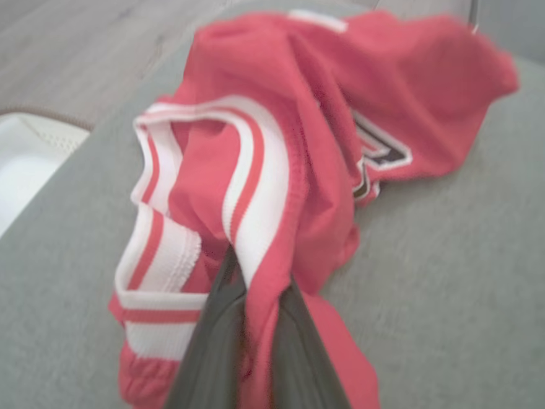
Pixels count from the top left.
**Question:** The spot at pixel column 381, row 292 to the spot at pixel column 178, row 134, how far? Give it in centimeters. Tell me briefly.
**Answer:** roughly 11.6 cm

**Question:** Give me the range from the camera to the spot at pixel column 178, row 134. Give it in centimeters. Tell me briefly.
**Answer:** Approximately 14.2 cm.

**Question:** Distance from the spot at pixel column 384, row 109 to the spot at pixel column 370, row 120? Give it in centimeters. Answer in a sentence.
**Answer:** It's about 0.8 cm.

**Question:** distance from camera to the spot at pixel column 381, row 292? Give it in centimeters. Tell me briefly.
**Answer:** Roughly 12.9 cm.

